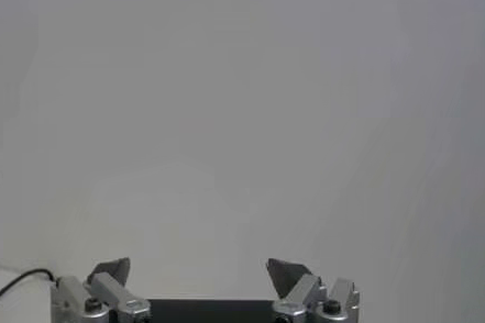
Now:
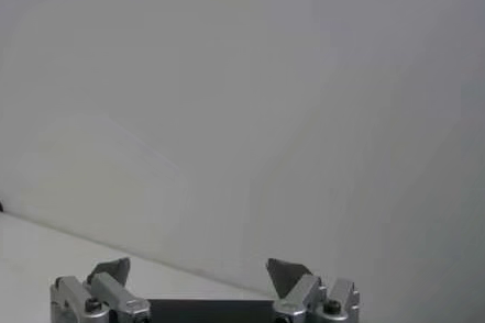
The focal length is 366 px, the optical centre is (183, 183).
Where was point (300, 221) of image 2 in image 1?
[362, 267]
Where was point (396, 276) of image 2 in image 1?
[476, 317]
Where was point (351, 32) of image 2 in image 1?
[391, 72]
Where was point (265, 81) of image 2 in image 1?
[306, 130]
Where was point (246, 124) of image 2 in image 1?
[292, 174]
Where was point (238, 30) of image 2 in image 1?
[272, 83]
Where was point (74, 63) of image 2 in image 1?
[111, 131]
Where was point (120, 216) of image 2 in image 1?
[173, 276]
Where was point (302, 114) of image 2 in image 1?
[350, 159]
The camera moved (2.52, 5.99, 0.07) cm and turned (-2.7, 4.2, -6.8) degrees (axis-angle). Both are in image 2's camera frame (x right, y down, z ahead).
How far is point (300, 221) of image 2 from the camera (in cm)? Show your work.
Match in image 1: (362, 267)
Lens distortion: small
Corrected for the turn = (362, 267) rotated by (2.7, -4.2, 6.8) degrees = (319, 265)
Disparity in y = 265 - 221 = 44 px
Pixels from centre = 265 - 183 = 82 px
Depth = (focal length * move down - pixels from centre * move ahead) / disparity = (366 * 5.99 - 82 * 0.07) / 44 = (2192.34 - 5.74) / 44 = 2186.6 / 44 = 49.7 cm
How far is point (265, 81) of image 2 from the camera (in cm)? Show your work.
Match in image 1: (306, 130)
Lens distortion: small
Corrected for the turn = (306, 130) rotated by (2.7, -4.2, 6.8) degrees = (284, 127)
Disparity in y = 127 - 81 = 46 px
Pixels from centre = 127 - 183 = -56 px
Depth = (focal length * move down - pixels from centre * move ahead) / disparity = (366 * 5.99 - (-56) * 0.07) / 46 = (2192.34 - (-3.92)) / 46 = 2196.26 / 46 = 47.7 cm
